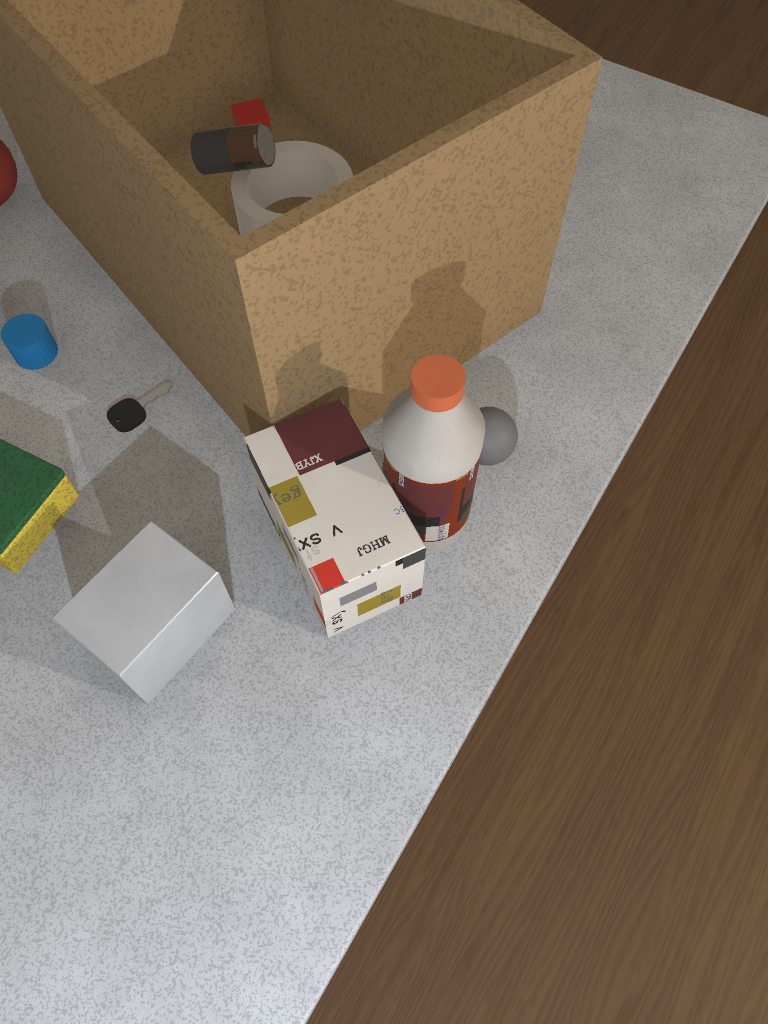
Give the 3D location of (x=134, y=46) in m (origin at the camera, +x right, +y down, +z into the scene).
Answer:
(-0.209, -0.390, 0.681)

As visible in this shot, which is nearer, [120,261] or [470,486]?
[470,486]

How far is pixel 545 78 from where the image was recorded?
0.471 metres

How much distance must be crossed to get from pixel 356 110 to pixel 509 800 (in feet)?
2.821

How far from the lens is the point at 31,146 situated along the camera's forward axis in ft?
2.124

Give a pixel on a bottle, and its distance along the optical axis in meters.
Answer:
(434, 450), 0.467 meters

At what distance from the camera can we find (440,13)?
552 millimetres

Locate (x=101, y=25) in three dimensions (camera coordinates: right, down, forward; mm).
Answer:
(-227, -390, 651)

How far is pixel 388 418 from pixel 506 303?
0.198 metres

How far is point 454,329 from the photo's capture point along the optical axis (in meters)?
0.600

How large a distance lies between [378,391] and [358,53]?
0.945 ft

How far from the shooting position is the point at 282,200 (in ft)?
2.404

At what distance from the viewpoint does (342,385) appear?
1.821 feet

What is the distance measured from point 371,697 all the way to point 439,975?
66.4 centimetres

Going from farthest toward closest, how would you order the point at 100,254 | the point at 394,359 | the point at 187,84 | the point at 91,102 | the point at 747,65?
1. the point at 747,65
2. the point at 187,84
3. the point at 100,254
4. the point at 394,359
5. the point at 91,102

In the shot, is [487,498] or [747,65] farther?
[747,65]

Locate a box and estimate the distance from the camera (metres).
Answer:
(147,611), 0.484 metres

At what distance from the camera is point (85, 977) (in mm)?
450

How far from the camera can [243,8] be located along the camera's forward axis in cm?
71.9
